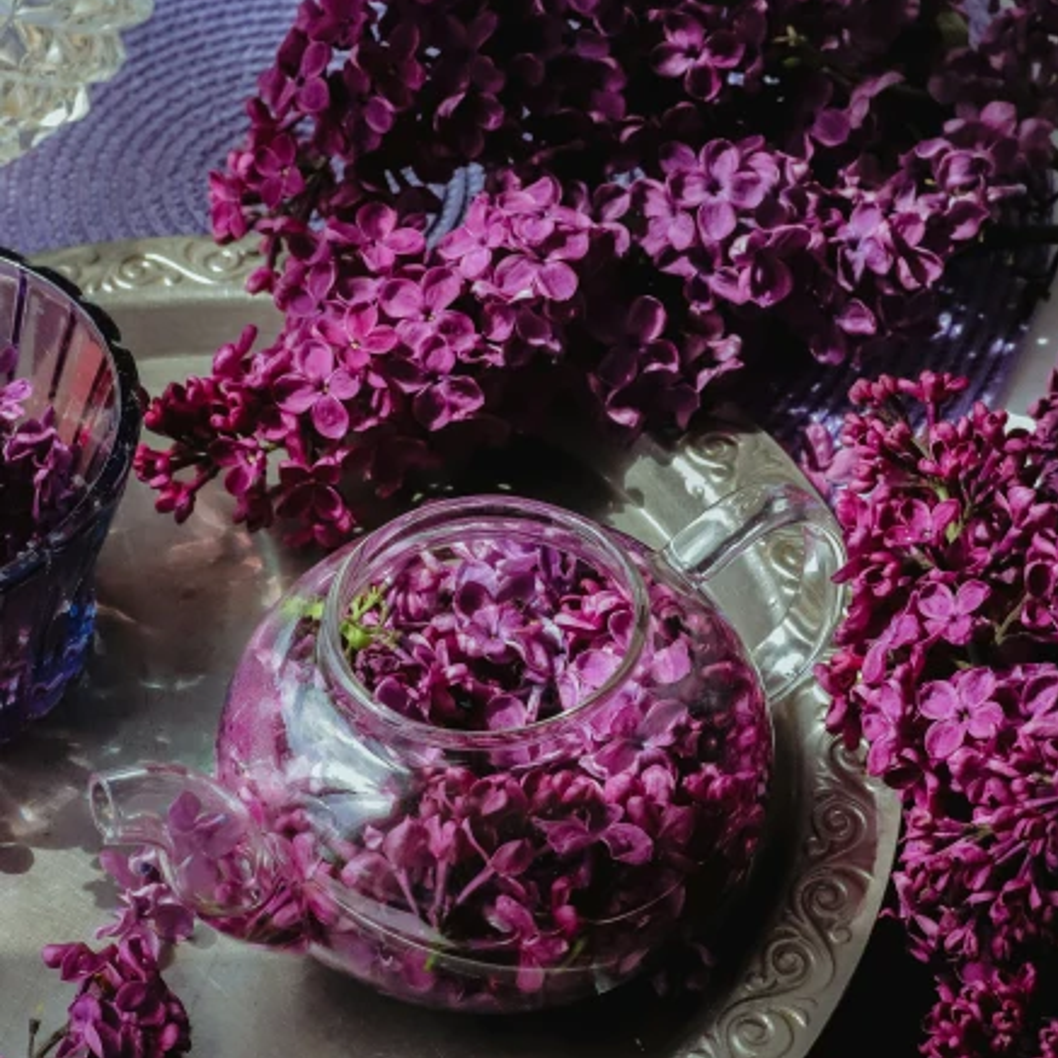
Q: What gripper opening do I need for the teapot handle at (807, 587)?
1) 8 mm 2) 17 mm 3) 35 mm
A: 3
Q: Please estimate the real-world length of the teapot spout at (199, 848), taking its longest visible dimension.
1) 31 mm 2) 58 mm 3) 109 mm 4) 203 mm
A: 2
Q: I'd like the distance from the camera to the teapot spout at (199, 848).
1) 1445 mm 2) 830 mm
A: 2
Q: Estimate how far from the lens the lilac blossom cluster at (604, 182) is.
1) 933 mm 2) 622 mm
A: 1
